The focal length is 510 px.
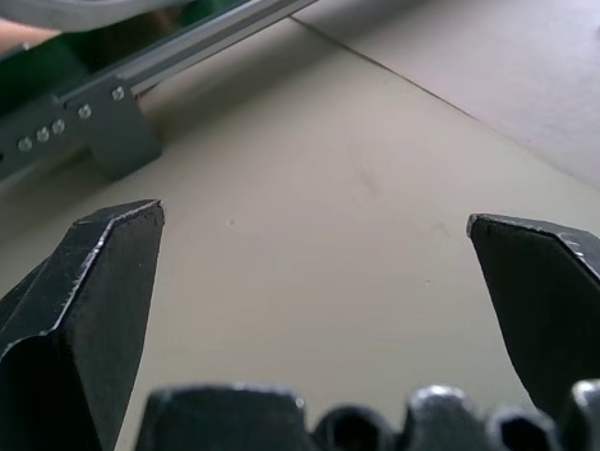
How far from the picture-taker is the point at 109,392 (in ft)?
0.23

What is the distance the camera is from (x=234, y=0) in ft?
1.12

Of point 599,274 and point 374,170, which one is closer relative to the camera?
point 599,274

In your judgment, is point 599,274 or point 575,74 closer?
point 599,274

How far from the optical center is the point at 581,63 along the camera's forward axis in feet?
1.12

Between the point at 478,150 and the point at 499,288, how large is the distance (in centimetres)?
23.3

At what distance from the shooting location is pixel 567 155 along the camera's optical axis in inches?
11.43

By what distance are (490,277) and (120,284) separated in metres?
0.07

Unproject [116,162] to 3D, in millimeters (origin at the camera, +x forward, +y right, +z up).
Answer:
(352, -130, 44)

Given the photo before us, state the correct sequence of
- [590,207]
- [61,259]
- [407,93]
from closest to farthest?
1. [61,259]
2. [590,207]
3. [407,93]

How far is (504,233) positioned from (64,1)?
0.31 m

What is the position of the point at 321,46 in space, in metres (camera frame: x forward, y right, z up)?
(0.428, 0.018, 0.154)

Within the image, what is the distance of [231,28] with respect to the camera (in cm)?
33.8

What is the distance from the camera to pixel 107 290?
7.0cm

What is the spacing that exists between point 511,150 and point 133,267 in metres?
0.27

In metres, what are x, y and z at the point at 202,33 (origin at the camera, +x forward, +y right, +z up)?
(0.331, -0.066, 0.129)

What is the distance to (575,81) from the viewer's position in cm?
33.2

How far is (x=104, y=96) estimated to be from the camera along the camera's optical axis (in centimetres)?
32.1

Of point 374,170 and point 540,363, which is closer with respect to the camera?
point 540,363

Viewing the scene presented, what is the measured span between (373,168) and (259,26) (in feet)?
0.43

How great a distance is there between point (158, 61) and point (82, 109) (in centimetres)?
5.9

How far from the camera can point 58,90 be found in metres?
0.32

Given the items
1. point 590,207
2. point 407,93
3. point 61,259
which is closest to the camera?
point 61,259
